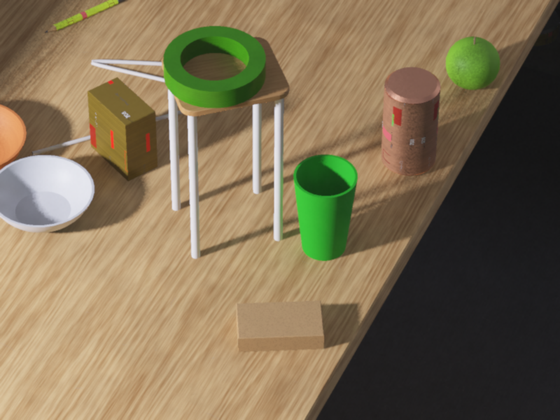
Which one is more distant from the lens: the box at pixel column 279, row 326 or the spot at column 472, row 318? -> It would be the spot at column 472, row 318.
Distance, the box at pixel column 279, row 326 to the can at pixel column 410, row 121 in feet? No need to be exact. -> Close to 1 foot.
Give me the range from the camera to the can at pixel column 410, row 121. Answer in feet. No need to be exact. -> 9 feet from the camera.
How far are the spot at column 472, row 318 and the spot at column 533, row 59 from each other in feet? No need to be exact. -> Roughly 2 feet.
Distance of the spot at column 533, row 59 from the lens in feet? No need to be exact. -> Estimated at 14 feet.
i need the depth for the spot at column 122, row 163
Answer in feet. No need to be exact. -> Roughly 9 feet.
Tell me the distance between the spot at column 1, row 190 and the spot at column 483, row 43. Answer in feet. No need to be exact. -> Around 2 feet, point to point.
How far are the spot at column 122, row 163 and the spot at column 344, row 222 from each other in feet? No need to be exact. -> The distance is about 1 foot.
